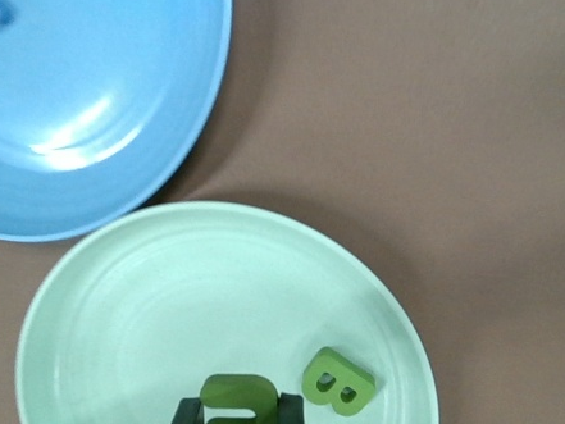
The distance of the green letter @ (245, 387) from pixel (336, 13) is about sixteen centimetres.
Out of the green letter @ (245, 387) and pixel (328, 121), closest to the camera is the green letter @ (245, 387).
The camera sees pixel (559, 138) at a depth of twenty-one centimetres.
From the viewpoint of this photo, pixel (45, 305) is twenty-three centimetres away.
